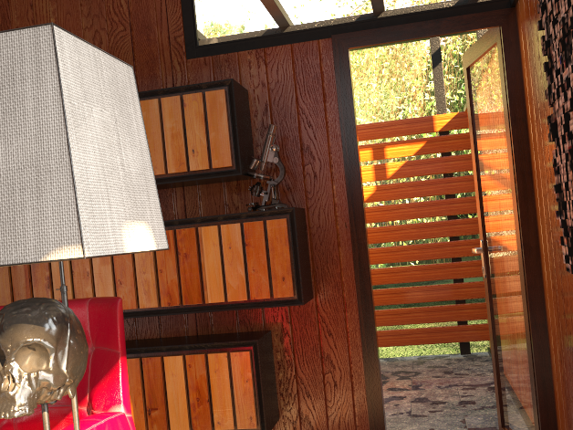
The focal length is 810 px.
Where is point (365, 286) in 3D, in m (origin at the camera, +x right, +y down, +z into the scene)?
(0.33, 0.30, 3.46)

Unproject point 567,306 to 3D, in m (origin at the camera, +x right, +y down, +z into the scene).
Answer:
(0.95, 0.31, 2.82)

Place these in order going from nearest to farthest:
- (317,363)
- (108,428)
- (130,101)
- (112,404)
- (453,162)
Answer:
(130,101) < (108,428) < (112,404) < (317,363) < (453,162)

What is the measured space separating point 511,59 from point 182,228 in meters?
1.50

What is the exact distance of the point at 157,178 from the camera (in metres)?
3.32

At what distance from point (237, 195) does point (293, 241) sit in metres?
0.45

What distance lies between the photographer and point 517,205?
11.3 feet

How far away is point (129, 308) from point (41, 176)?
2464mm

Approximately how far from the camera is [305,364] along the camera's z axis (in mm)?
3508

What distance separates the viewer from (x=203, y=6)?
11.9ft

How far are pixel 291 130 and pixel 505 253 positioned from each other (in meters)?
1.11

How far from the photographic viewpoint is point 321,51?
351cm

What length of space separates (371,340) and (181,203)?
103cm

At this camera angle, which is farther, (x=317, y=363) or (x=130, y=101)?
(x=317, y=363)

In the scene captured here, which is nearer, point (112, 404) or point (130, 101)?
point (130, 101)

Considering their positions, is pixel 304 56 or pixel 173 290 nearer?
pixel 173 290

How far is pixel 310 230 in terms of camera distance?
11.5ft

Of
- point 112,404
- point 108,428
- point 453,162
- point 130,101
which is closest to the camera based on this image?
point 130,101

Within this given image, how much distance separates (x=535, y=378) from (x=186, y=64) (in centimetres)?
201

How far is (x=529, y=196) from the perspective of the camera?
336 centimetres

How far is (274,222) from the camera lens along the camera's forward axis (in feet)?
10.5

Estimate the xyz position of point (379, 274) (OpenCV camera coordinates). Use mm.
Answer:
(753, 487, 6686)

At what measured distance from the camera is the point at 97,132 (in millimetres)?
998
